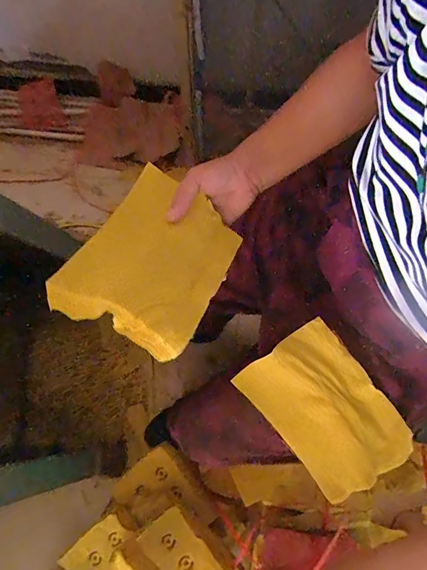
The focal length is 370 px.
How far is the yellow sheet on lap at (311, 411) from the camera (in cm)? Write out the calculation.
Edge pixels: (274, 348), (379, 477)
Actual size ≈ 20.5 cm
Apparent size = √((379 − 274)² + (477 − 348)²) = 166 px
Distance = focal length × actual size ÷ apparent size = 370 × 20.5 ÷ 166 = 45.7 cm
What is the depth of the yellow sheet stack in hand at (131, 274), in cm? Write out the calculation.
Edge pixels: (165, 173), (75, 321)
Actual size ≈ 18.3 cm
Apparent size = √((165 − 75)² + (321 − 173)²) = 173 px
Distance = focal length × actual size ÷ apparent size = 370 × 18.3 ÷ 173 = 39.1 cm
